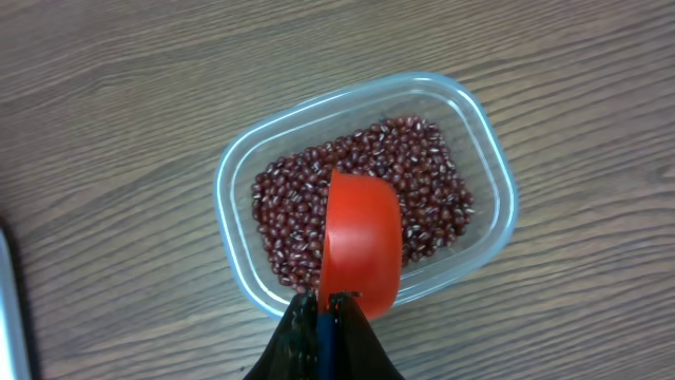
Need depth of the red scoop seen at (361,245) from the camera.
12 centimetres
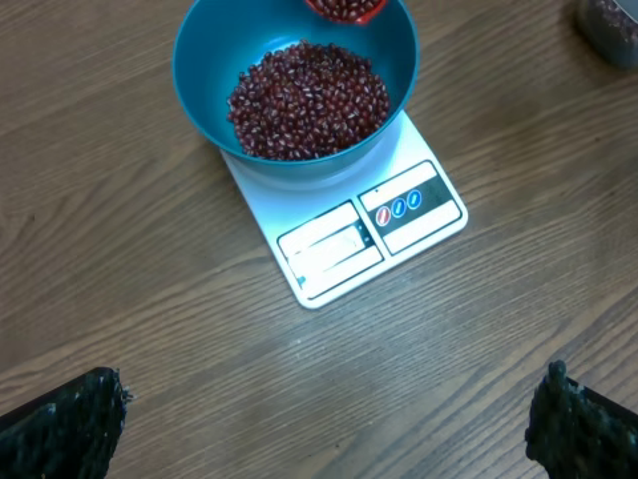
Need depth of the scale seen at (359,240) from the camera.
34 centimetres
